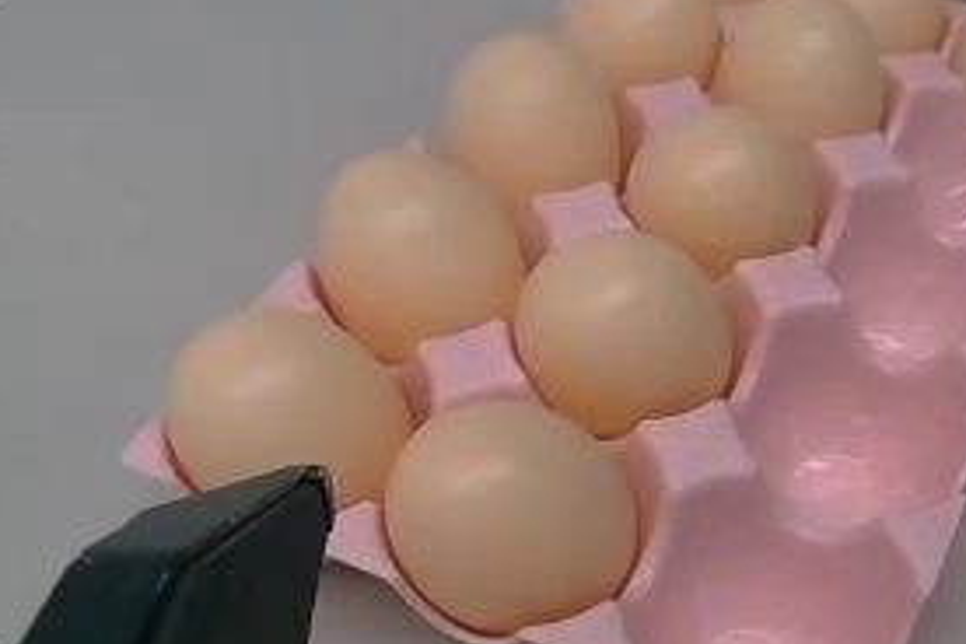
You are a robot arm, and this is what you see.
The egg at x=509, y=519 has a width of 1.6 inches.
